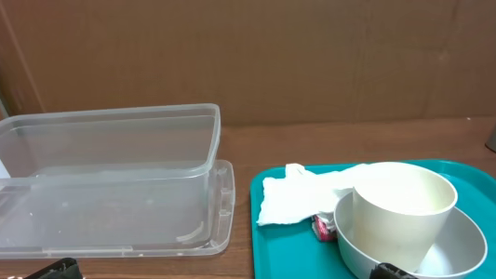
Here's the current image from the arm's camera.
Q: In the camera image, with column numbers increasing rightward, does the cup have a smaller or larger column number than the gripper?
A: larger
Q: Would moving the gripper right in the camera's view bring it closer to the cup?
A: yes
